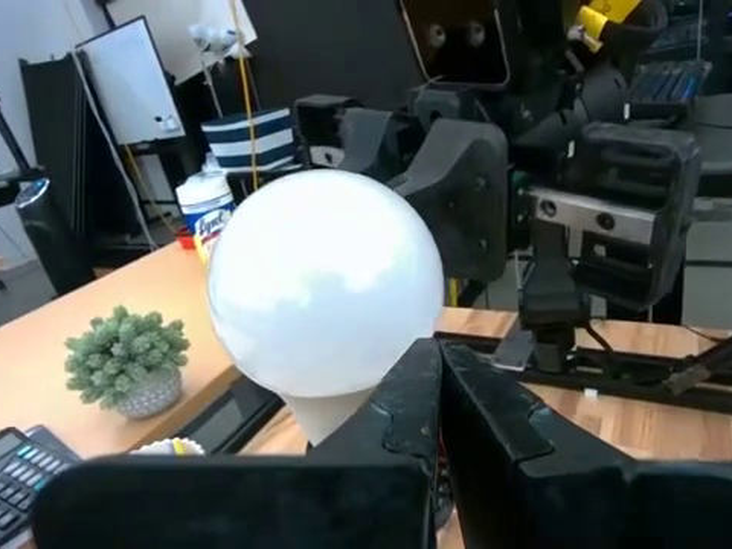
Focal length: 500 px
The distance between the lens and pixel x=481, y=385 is 8.0 centimetres.
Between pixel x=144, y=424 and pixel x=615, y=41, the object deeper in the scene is pixel x=144, y=424.
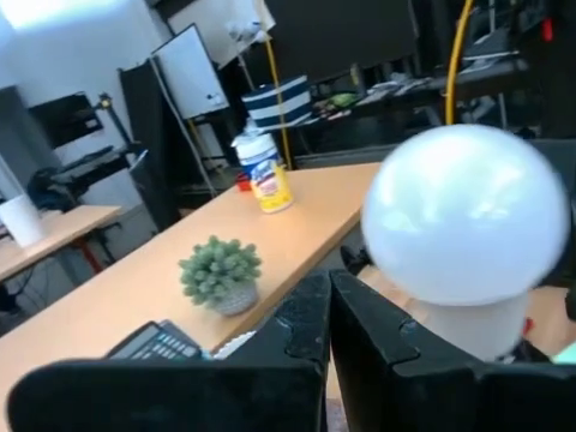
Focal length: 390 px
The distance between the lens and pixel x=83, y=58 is 397.8 centimetres.
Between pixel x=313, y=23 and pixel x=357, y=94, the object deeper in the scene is pixel x=313, y=23.
